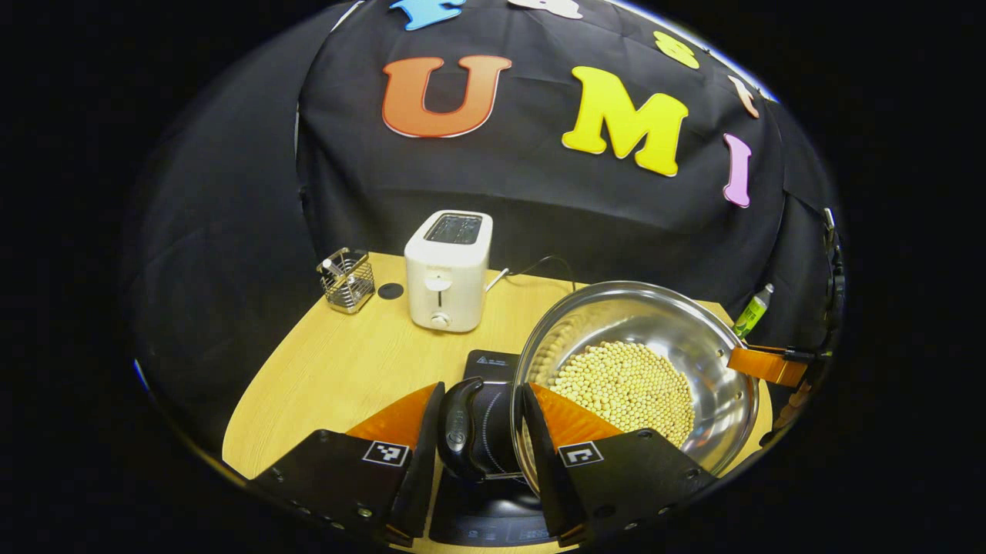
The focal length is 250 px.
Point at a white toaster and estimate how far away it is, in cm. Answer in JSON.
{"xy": [447, 251], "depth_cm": 32.4}
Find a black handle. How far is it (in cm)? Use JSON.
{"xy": [457, 425], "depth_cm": 10.3}
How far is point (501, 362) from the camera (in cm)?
30.1
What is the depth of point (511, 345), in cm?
37.8
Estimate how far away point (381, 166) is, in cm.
48.6
